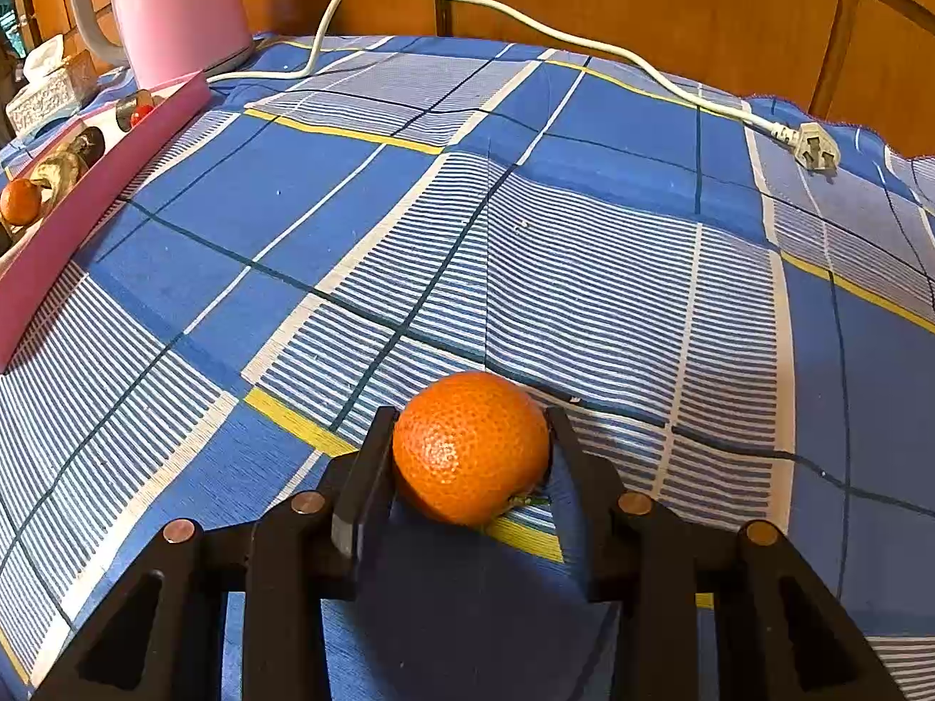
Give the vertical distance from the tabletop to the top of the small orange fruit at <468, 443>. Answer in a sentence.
It reaches 1.2 in.

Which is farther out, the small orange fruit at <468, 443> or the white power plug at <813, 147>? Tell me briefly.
The white power plug, I'd say.

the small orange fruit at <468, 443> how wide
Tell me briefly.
Around 1.4 in across.

